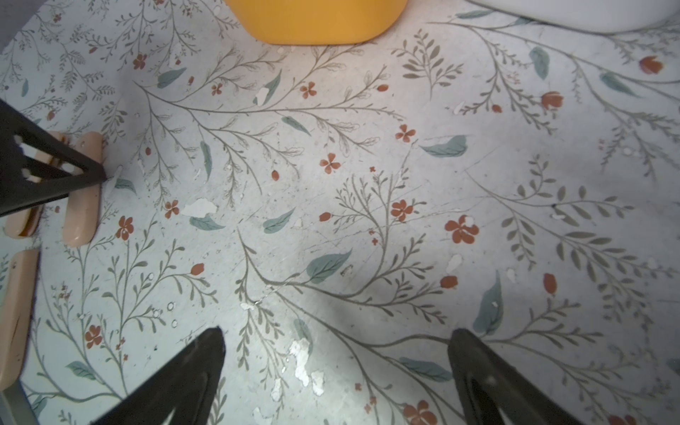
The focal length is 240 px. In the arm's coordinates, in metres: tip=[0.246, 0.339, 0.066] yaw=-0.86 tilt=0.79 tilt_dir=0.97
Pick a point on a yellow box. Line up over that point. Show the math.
Yellow box: at (277, 21)
Spot straight below the gripper: (359, 325)
Offset right in the image ≈ -0.051 m
Offset up in the image ≈ 0.193 m
Image right, in the arm's axes = (cos(yaw), sin(yaw)) = (cos(-0.86), sin(-0.86)) = (0.652, -0.758)
Image up, in the arm's axes = (-sin(yaw), cos(yaw)) = (0.758, 0.652)
Move = offset right × image right + offset up × image up = -0.051 × (0.652, -0.758) + 0.193 × (0.758, 0.652) = (0.113, 0.164) m
Goal = tip + move = (0.246, 0.339) + (0.113, 0.164) = (0.359, 0.503) m
Length of the move = √(0.113² + 0.164²) = 0.199 m
Lined up before moving (within 0.02 m)? 0.199 ≥ 0.02, so no
